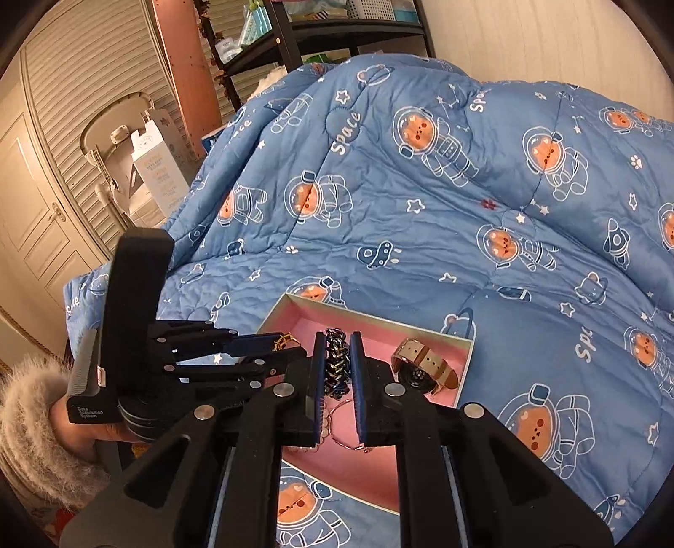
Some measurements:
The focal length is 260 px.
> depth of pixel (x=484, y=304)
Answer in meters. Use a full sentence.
The depth of pixel (x=484, y=304) is 0.230 meters.
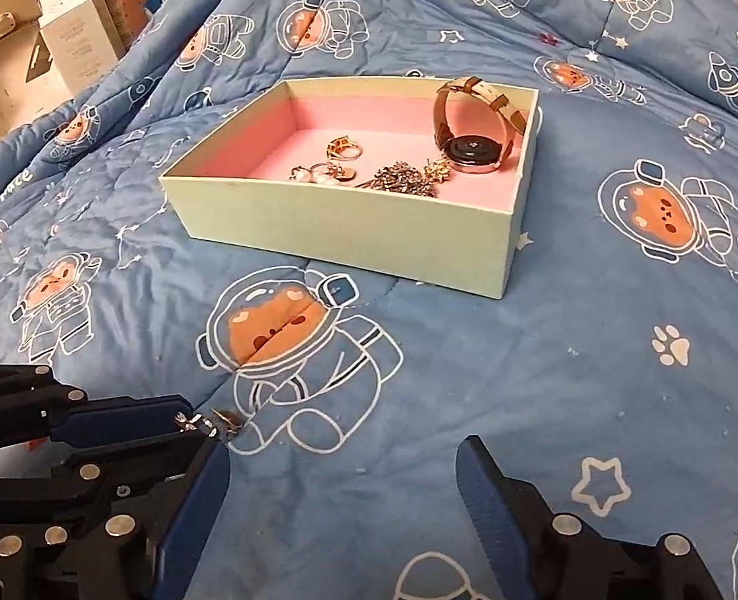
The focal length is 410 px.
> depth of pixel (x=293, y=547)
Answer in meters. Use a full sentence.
The depth of pixel (x=293, y=547) is 0.116 meters.
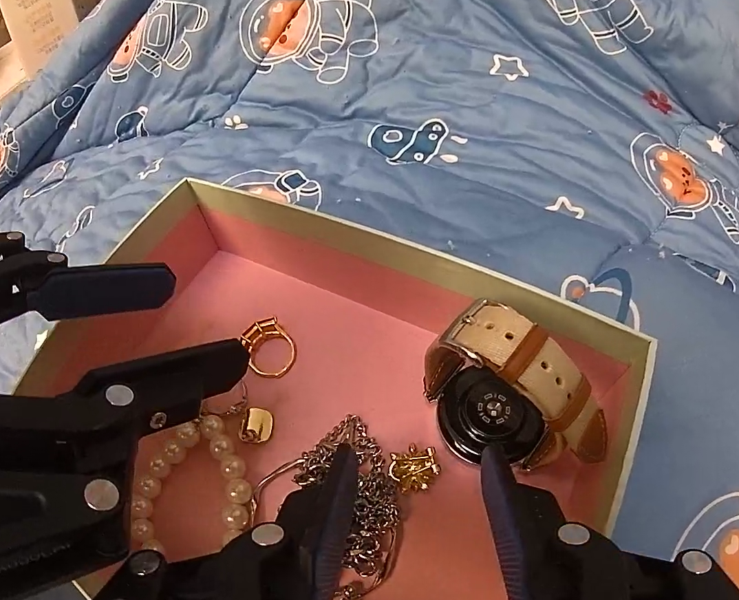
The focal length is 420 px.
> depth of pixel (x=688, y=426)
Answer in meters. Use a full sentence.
The depth of pixel (x=688, y=426) is 0.120 meters.
